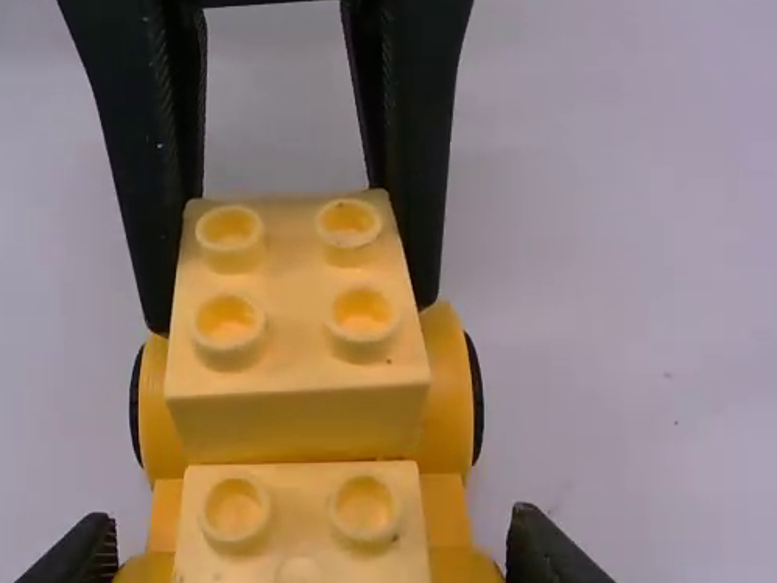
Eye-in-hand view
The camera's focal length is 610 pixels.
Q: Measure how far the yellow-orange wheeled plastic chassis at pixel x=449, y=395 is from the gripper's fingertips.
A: Roughly 33 millimeters
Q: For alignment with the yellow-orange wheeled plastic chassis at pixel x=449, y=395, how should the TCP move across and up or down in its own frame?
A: Right: 22 millimeters, then up: 20 millimeters
